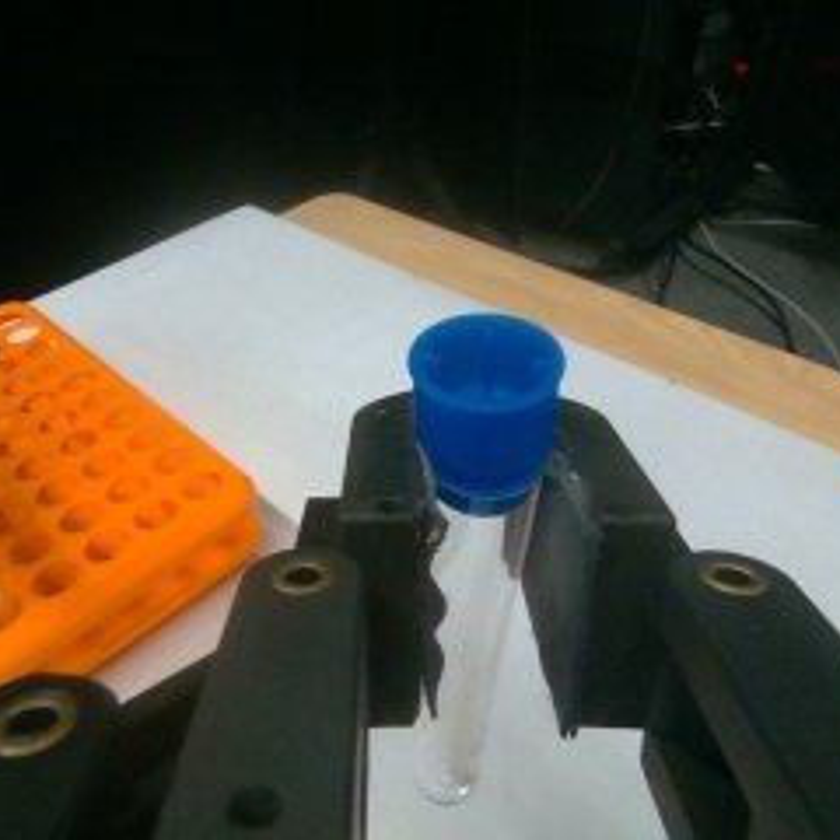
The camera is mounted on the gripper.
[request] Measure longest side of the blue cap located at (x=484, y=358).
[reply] 2.0 centimetres
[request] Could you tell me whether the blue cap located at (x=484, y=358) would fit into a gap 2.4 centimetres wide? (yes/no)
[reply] yes
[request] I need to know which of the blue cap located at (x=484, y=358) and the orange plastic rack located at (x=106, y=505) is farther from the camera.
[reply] the orange plastic rack
